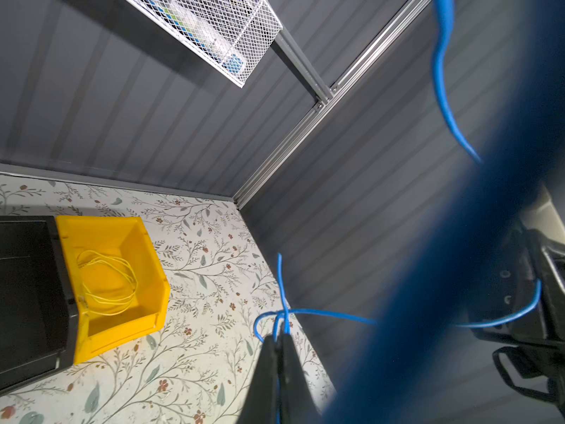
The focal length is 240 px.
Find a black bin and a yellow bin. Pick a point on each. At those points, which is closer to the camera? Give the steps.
Black bin: pixel (6, 310), depth ≈ 29.8 cm
Yellow bin: pixel (117, 237), depth ≈ 42.4 cm
Comparison: 29.8 < 42.4
Closer to the camera: black bin
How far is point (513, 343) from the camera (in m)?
0.196
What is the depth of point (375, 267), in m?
0.655
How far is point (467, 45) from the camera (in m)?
0.568
